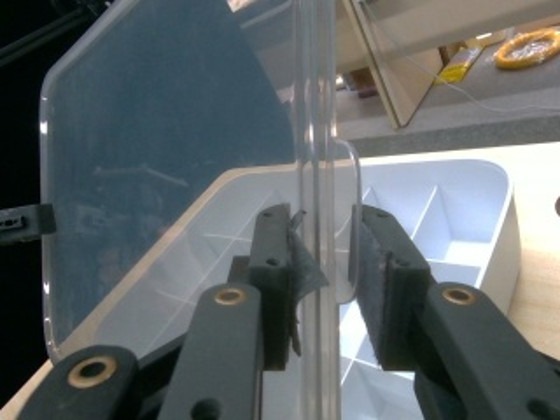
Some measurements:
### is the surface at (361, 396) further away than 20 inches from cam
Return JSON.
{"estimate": false}

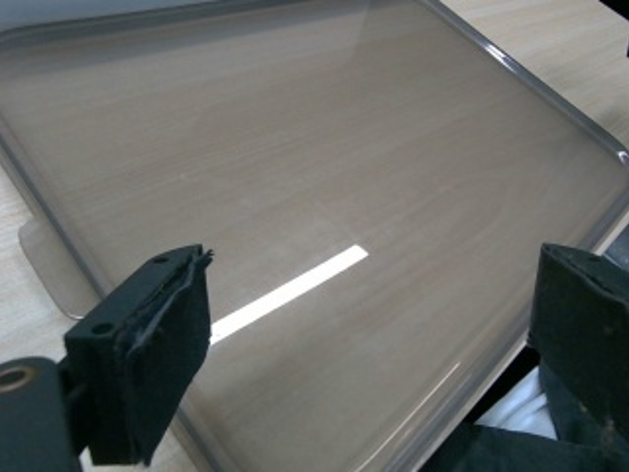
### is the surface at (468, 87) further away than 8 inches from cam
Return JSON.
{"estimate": true}

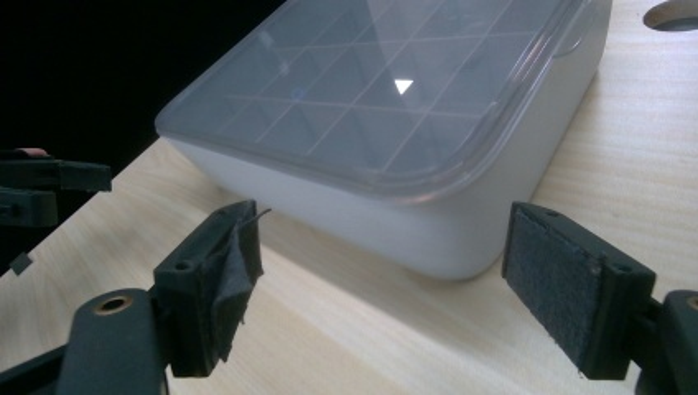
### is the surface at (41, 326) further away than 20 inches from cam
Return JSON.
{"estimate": false}

